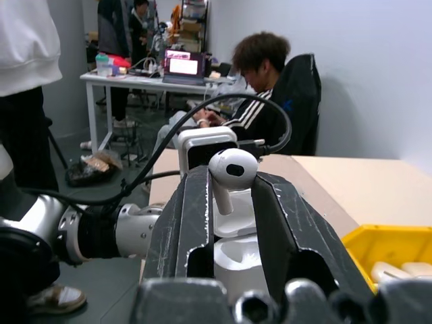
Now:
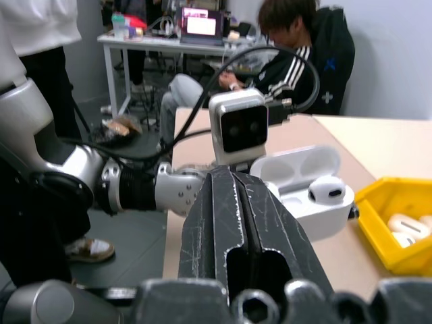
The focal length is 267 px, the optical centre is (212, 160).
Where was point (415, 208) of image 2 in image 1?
[397, 255]
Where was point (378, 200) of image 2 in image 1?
[359, 249]
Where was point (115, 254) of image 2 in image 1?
[86, 302]
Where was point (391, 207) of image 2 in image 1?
[372, 255]
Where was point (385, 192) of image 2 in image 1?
[366, 240]
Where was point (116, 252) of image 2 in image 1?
[88, 300]
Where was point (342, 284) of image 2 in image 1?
out of view
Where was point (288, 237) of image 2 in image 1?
on the gripper
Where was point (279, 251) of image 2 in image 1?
on the gripper
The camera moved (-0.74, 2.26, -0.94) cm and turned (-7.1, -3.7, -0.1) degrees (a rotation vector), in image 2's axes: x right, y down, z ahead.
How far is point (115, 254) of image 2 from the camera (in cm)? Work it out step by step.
Same point in image 1: (86, 302)
Lens distortion: small
With the camera's turn undone = (86, 302) rotated by (7.1, 3.7, 0.1) degrees = (112, 259)
Parallax in y = 259 - 254 = 5 px, too small to triangulate
Estimated depth ≈ 111.9 cm
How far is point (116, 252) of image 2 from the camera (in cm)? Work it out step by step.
Same point in image 1: (88, 300)
Lens distortion: small
With the camera's turn undone = (88, 300) rotated by (7.1, 3.7, 0.1) degrees = (114, 257)
Parallax in y = 257 - 252 = 5 px, too small to triangulate
Estimated depth ≈ 112.6 cm
